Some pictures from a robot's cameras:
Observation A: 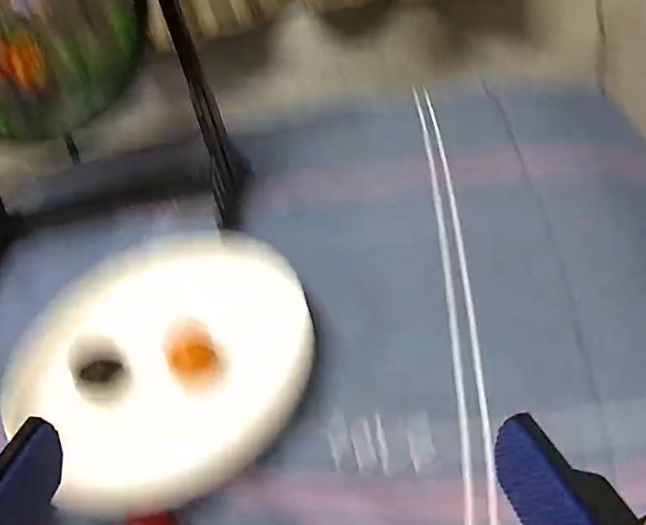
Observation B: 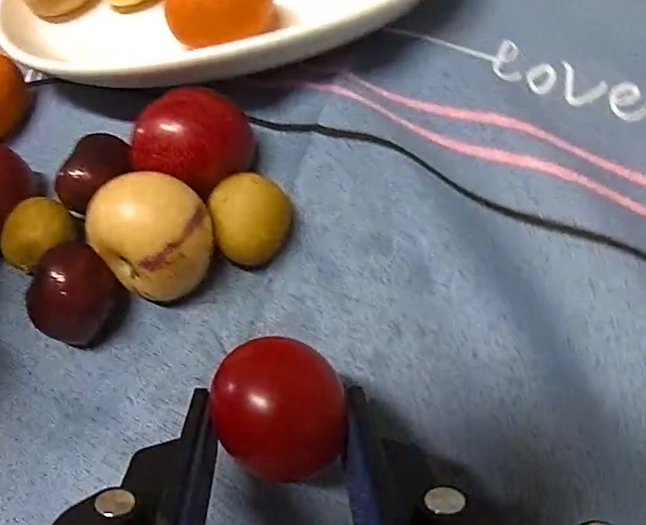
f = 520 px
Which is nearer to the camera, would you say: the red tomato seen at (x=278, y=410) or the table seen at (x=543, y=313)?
the red tomato

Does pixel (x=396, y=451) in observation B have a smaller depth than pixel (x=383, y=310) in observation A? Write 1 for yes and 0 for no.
1

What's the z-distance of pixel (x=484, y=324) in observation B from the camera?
about 13.8 cm

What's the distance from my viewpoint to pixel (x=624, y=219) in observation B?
about 15.1 cm

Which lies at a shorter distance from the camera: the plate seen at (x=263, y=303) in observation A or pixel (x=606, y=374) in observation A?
pixel (x=606, y=374) in observation A

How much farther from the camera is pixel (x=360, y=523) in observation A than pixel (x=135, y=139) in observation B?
10.8 cm

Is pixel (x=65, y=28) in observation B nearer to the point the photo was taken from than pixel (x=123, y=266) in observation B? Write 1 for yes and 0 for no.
0

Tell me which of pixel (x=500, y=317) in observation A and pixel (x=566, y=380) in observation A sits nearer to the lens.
pixel (x=566, y=380) in observation A

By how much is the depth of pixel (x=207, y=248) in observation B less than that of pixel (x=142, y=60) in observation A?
33.1 cm

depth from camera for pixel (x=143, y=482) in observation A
about 30.6 cm

